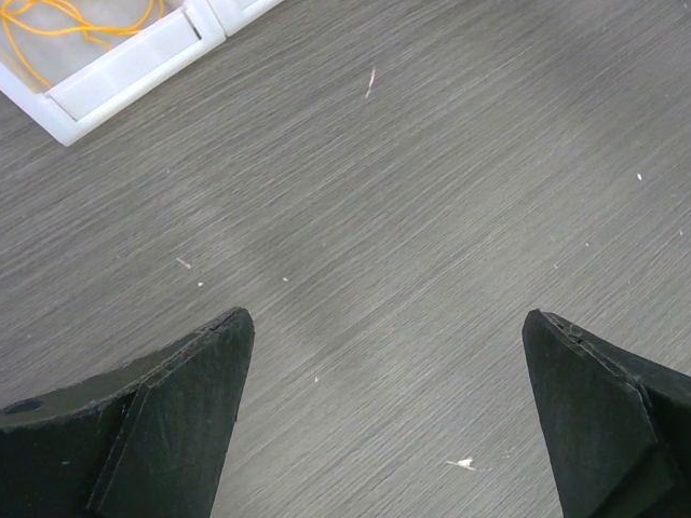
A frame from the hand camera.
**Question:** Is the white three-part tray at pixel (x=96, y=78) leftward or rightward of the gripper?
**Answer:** left

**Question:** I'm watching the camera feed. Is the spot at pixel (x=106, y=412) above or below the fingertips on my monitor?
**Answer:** below

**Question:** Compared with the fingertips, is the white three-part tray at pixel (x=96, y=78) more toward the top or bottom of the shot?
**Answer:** top

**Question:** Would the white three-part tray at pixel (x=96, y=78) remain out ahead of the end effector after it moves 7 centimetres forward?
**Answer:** yep

